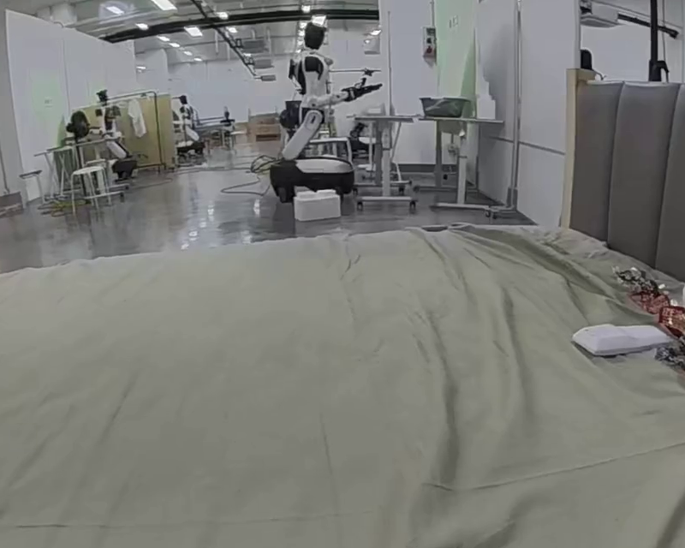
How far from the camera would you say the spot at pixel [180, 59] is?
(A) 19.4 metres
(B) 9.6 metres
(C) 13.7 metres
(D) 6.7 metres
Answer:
D
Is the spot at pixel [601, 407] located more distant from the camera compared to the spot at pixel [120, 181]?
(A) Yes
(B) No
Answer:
B
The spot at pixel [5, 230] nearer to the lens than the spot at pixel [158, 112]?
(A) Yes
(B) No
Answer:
A
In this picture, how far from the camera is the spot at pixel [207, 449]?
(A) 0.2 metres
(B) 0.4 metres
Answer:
B
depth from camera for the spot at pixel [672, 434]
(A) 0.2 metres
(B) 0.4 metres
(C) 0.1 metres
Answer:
B
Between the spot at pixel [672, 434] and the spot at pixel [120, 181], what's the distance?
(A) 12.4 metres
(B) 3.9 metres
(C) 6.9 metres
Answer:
C
